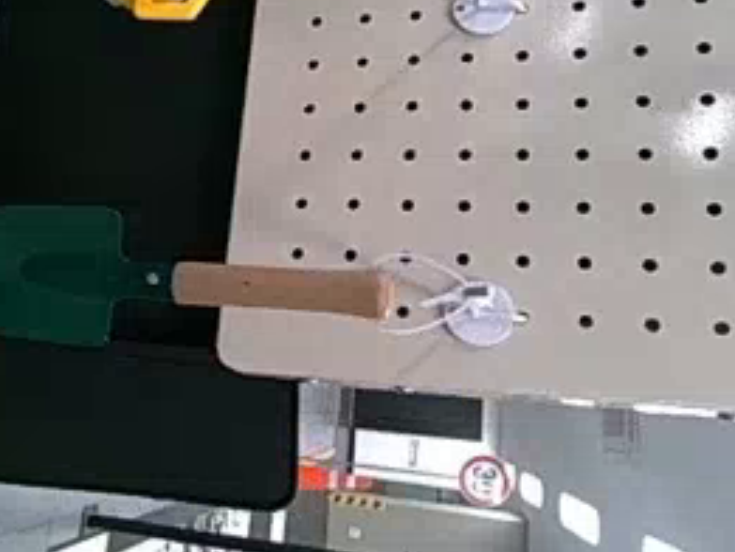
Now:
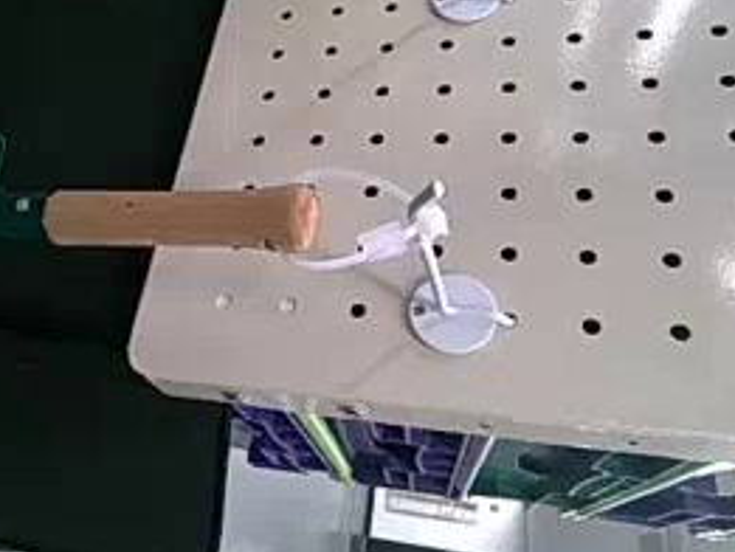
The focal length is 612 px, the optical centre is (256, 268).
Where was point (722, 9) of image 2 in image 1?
[708, 25]
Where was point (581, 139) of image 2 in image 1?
[583, 156]
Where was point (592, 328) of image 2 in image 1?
[586, 323]
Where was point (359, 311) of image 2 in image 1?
[403, 312]
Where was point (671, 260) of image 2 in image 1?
[649, 265]
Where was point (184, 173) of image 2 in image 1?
[242, 187]
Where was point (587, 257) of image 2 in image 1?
[584, 263]
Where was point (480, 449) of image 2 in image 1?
hidden
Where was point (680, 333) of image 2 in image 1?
[652, 326]
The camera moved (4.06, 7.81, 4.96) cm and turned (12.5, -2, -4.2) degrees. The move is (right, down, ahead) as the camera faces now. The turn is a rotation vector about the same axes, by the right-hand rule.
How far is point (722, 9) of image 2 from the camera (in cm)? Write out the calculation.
In image 1: (708, 25)
Lens distortion: small
With the camera's turn undone = (708, 25) rotated by (-12.5, 2, 4.2) degrees = (727, 198)
Parallax in y = 198 - 9 = 189 px
Pixels from centre = 198 - 268 = -70 px
Depth = (focal length * move down - pixels from centre * move ahead) / parallax = (612 * 7.81 - (-70) * 4.96) / 189 = (4779.72 - (-347.2)) / 189 = 5126.92 / 189 = 27.1 cm
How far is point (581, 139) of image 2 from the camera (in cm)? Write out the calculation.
In image 1: (583, 156)
Lens distortion: small
With the camera's turn undone = (583, 156) rotated by (-12.5, 2, 4.2) degrees = (610, 315)
Parallax in y = 315 - 139 = 176 px
Pixels from centre = 315 - 268 = 47 px
Depth = (focal length * move down - pixels from centre * move ahead) / parallax = (612 * 7.81 - 47 * 4.96) / 176 = (4779.72 - 233.12) / 176 = 4546.6 / 176 = 25.8 cm
